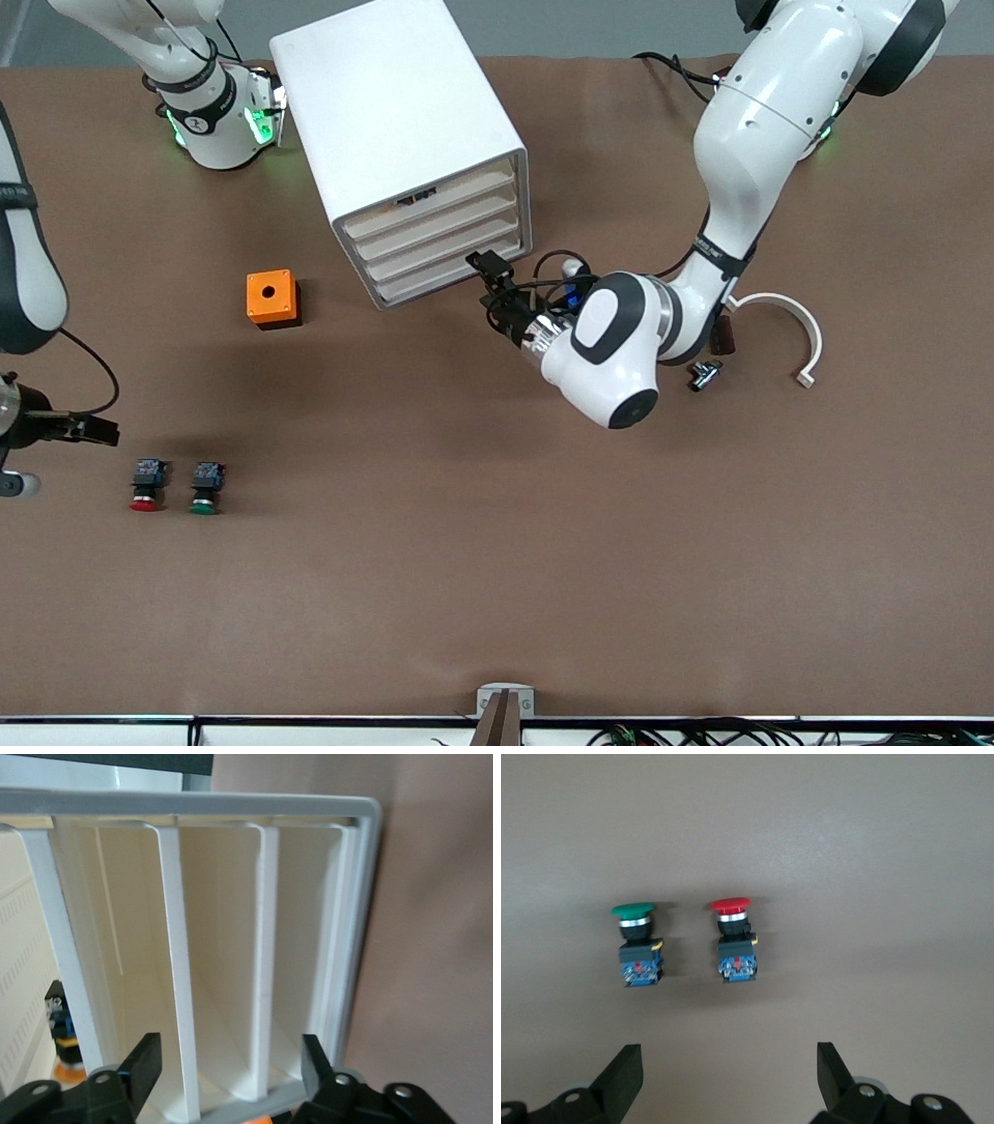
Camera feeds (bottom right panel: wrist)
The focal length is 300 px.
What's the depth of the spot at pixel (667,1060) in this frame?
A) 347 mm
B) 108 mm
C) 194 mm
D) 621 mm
A
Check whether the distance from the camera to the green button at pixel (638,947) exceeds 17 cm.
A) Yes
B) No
A
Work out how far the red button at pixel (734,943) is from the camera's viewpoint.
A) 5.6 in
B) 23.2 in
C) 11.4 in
C
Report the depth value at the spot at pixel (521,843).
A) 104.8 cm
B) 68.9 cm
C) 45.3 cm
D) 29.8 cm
D
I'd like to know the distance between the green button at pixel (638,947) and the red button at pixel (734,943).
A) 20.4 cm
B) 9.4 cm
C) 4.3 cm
B
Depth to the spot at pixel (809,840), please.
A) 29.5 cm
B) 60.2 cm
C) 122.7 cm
A
